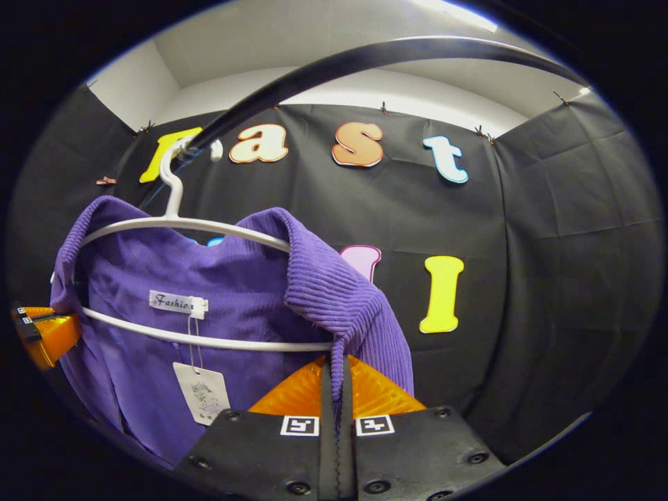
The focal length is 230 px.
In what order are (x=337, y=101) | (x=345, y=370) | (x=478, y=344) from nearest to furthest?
(x=345, y=370) → (x=478, y=344) → (x=337, y=101)

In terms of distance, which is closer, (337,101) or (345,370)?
(345,370)

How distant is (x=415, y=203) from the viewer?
2.304 feet

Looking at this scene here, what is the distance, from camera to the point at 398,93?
1200 mm

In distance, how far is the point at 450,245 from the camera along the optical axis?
691 mm

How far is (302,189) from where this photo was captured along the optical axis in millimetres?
677

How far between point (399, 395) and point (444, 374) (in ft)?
2.52

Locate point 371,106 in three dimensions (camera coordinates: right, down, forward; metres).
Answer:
(0.176, -0.766, 0.832)

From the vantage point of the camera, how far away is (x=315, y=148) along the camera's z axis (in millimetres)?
713

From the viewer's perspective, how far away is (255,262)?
0.15 m

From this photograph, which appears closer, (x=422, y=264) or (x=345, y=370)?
(x=345, y=370)

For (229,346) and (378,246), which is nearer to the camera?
(229,346)

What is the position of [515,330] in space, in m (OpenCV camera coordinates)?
(0.715, 0.351, 0.601)

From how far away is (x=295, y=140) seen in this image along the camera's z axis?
71.6 centimetres

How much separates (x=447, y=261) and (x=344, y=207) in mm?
400

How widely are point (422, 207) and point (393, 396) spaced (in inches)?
28.39

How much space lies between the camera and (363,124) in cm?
75.4

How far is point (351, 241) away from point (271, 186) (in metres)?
0.32

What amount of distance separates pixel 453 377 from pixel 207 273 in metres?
0.87

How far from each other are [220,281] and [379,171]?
69.4cm

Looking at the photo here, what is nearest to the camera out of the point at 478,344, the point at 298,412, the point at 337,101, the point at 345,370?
the point at 298,412

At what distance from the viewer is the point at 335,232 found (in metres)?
0.66

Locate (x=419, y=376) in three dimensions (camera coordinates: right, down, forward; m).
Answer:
(0.291, 0.482, 0.601)
